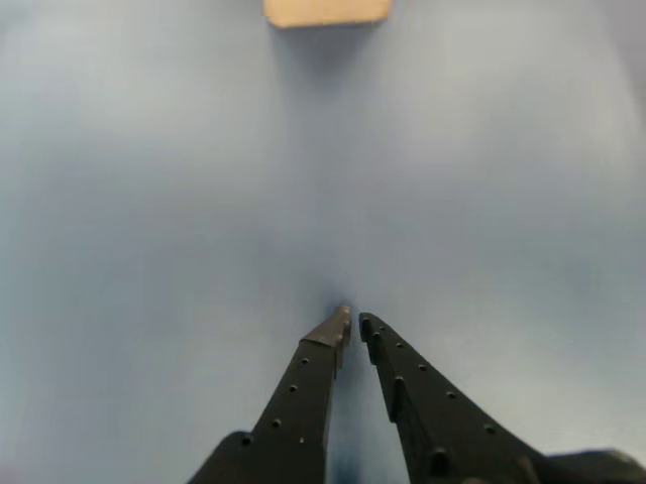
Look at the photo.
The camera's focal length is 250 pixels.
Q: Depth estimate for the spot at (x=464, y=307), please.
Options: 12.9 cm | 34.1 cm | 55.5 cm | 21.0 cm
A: 12.9 cm
